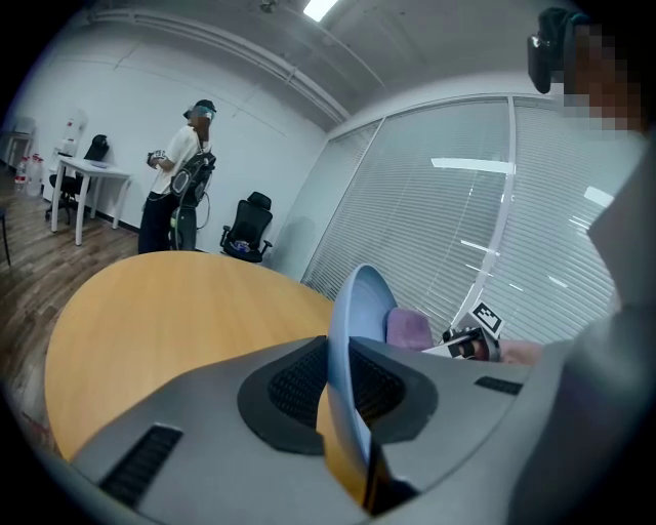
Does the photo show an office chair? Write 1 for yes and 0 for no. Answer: 1
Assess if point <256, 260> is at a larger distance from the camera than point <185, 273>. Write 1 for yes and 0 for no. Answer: 1
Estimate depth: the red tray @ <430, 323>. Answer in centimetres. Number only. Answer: not in this picture
